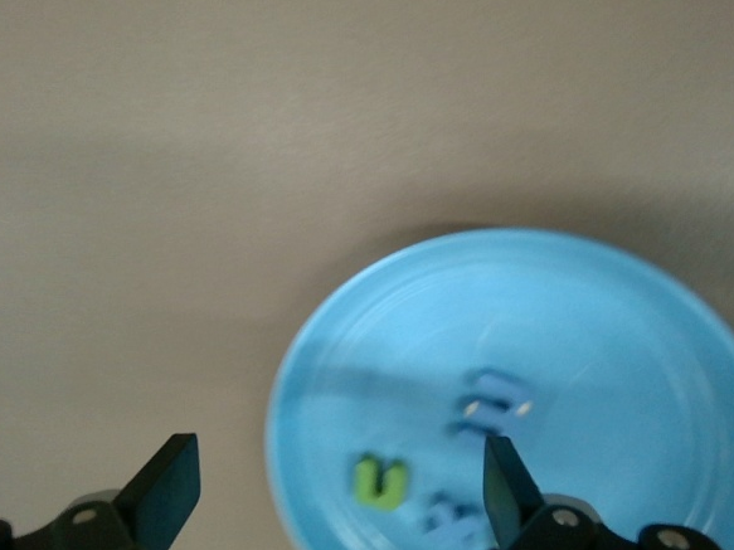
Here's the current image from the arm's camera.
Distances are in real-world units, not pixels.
The distance separating the spot at pixel [257, 188] and the spot at pixel [705, 32] is roughly 7.5 inches.
The spot at pixel [705, 32] lies at roughly 7.1 inches from the camera.
The actual distance between the spot at pixel [330, 254] and the spot at pixel [718, 452] is close to 7.0 inches.
The range offset of the spot at pixel [231, 97] beyond the spot at pixel [718, 452] is 1.3 inches.
The distance from the spot at pixel [649, 500] to the spot at pixel [497, 93] is 7.3 inches.
The z-distance from the camera to the spot at pixel [497, 93] is 7.8 inches.
